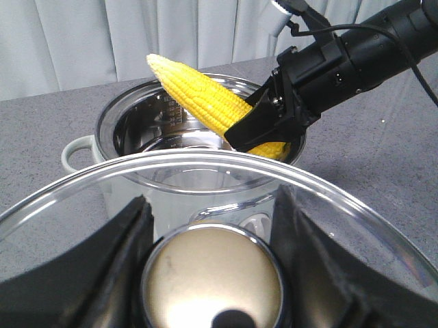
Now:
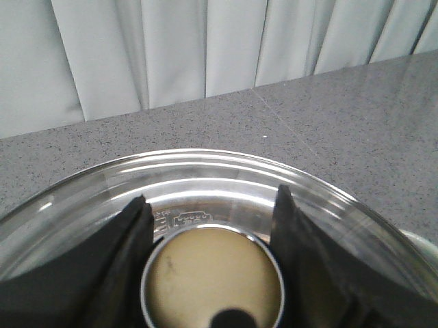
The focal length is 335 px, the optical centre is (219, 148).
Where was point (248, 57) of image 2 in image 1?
[226, 40]
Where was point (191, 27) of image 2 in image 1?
[188, 18]
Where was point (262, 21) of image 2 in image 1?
[234, 15]
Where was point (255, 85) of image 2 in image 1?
[232, 61]
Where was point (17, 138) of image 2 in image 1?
[75, 89]
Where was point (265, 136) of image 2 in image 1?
hidden
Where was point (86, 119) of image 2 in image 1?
[118, 80]
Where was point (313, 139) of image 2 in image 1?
hidden
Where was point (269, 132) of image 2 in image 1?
hidden
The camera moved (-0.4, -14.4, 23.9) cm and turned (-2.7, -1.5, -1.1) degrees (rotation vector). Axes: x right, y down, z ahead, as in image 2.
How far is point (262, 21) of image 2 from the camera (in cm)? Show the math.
Same point in image 1: (234, 15)
Lens distortion: small
Corrected for the turn = (234, 15) rotated by (2.7, 1.5, 1.1) degrees = (246, -3)
Parallax in y = -3 - 21 = -24 px
Pixels from centre = -3 - 148 = -151 px
Depth = (focal length × move down - pixels from centre × move ahead) / parallax = (335 × (-14.4) - (-151) × 23.9) / (-24) = (-4824 - (-3608.9)) / (-24) = -1215.1 / (-24) = 50.6 cm
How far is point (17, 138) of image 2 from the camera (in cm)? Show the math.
Same point in image 1: (75, 89)
Lens distortion: small
Corrected for the turn = (75, 89) rotated by (2.7, 1.5, 1.1) degrees = (85, 71)
Parallax in x = 85 - 17 = 68 px
Pixels from centre = 85 - 219 = -134 px
Depth = (focal length × move right - pixels from centre × move ahead) / parallax = (335 × (-0.4) - (-134) × 23.9) / 68 = (-134 - (-3202.6)) / 68 = 3068.6 / 68 = 45.1 cm
